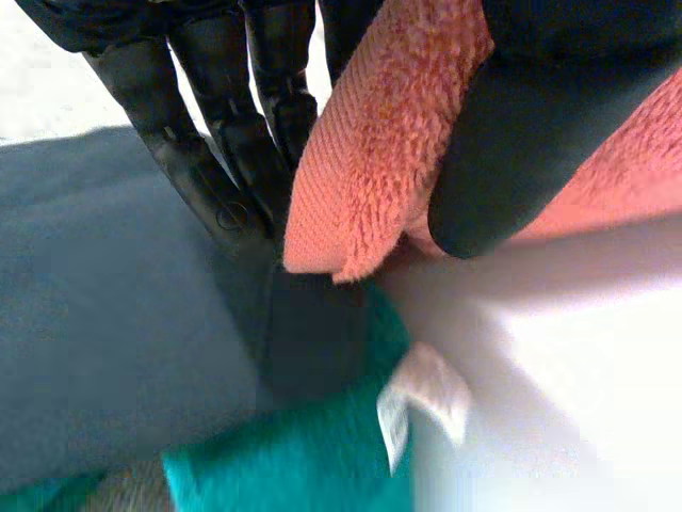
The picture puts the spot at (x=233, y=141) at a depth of 13 cm.
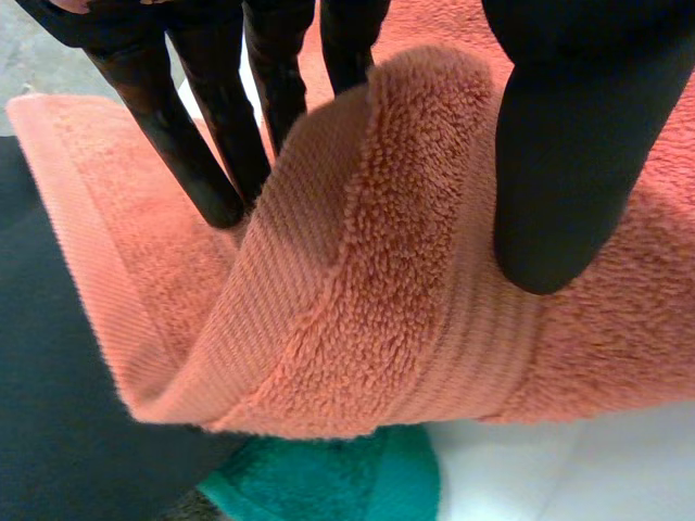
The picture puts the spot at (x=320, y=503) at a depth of 13 cm.
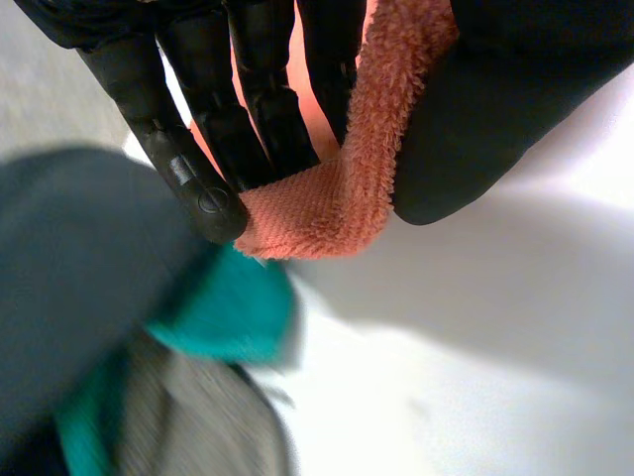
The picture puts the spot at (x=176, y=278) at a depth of 20 cm.
